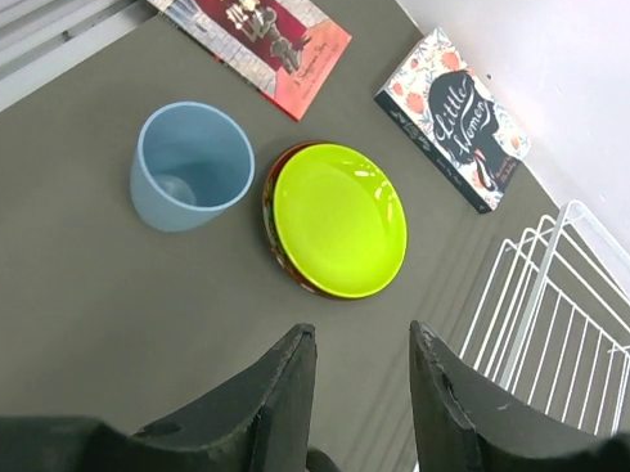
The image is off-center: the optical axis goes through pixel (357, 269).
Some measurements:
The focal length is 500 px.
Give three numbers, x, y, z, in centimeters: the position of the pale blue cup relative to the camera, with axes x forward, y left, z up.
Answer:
(42.0, 13.9, 8.2)
